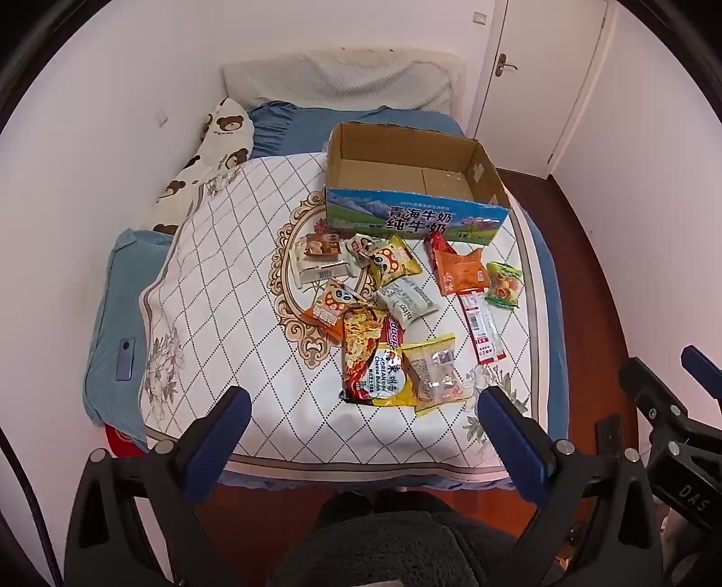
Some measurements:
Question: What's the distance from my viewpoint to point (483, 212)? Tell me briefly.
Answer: In camera coordinates, point (483, 212) has a depth of 426 mm.

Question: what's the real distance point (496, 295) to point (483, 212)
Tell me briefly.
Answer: Straight-line distance, point (496, 295) to point (483, 212): 147 mm.

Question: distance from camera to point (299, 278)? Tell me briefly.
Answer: Along the camera's viewing axis, point (299, 278) is 483 mm out.

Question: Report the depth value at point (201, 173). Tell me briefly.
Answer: The camera depth at point (201, 173) is 1075 mm.

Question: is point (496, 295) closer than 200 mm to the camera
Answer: No

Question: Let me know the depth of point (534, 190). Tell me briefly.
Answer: The distance from the camera to point (534, 190) is 1776 mm.

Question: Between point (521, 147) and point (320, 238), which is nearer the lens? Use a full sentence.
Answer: Out of point (320, 238) and point (521, 147), closest to the camera is point (320, 238).

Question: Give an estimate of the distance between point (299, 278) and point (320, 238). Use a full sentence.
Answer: Measured in 3D, the distance from point (299, 278) to point (320, 238) is 82 mm.

